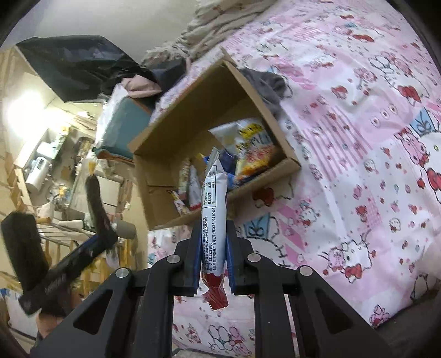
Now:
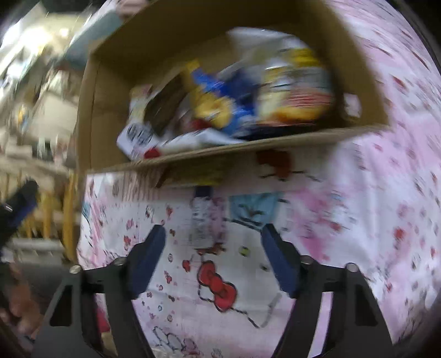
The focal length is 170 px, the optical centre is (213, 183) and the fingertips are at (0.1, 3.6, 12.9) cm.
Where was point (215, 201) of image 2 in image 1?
[236, 228]
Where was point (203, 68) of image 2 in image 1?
[203, 154]
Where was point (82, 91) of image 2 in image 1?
[138, 178]
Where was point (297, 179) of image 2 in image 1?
[277, 202]
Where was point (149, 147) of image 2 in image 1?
[193, 205]
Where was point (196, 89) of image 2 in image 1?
[206, 167]
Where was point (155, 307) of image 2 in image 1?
[209, 308]
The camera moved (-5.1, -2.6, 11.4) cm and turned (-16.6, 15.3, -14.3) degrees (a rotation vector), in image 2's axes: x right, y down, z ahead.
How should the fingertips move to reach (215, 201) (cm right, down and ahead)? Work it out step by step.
Match in image 1: (236, 228)
Lens distortion: small
Corrected for the turn = (236, 228) rotated by (16.6, -15.3, 14.3) degrees = (185, 177)
Shift in x = 185 - 215 = -30 px
Pixels from centre = 185 - 213 = -28 px
Depth = (focal length * move right - pixels from centre * move ahead) / shift = (170 * (-5.1) - (-28) * 11.4) / (-30) = (-867 - (-319.2)) / (-30) = -547.8 / (-30) = 18.3 cm
Right of the camera = (x - centre x) * depth / focal length = (215 - 213) * 18.3 / 170 = 0.2 cm
Down from the camera = (y - centre y) * depth / focal length = (201 - 183) * 18.3 / 170 = 1.9 cm
Offset = (right, down, depth) - fingertips = (0.2, 1.9, 18.3) - (0.1, 3.6, 12.9) = (0.1, -1.7, 5.4) cm
Between the fingers? no
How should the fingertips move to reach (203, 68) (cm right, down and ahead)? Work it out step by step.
Match in image 1: (203, 154)
Lens distortion: too large to triangulate
Depth: about 18.3 cm
Right of the camera: about -1.3 cm
Down from the camera: about -14.8 cm
Offset = (right, down, depth) - fingertips = (-1.3, -14.8, 18.3) - (0.1, 3.6, 12.9) = (-1.4, -18.4, 5.4) cm
Between the fingers? no
